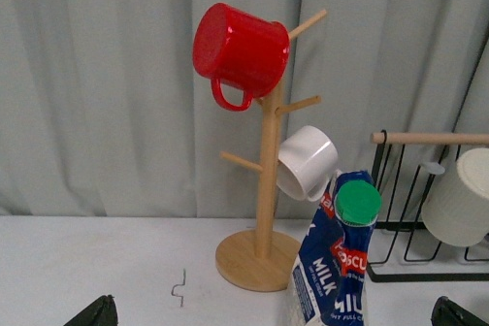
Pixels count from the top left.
Horizontally in the image, which side of the gripper is the small white cup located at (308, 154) on? Format: JSON
=> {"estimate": "right"}
Answer farther or closer: relative to the camera, which way must the green cap located at (358, 200) move to reach the small white cup? Format: JSON
=> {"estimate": "farther"}
Which direction should the gripper move sideways to line up with the green cap located at (358, 200)? Format: JSON
=> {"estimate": "right"}
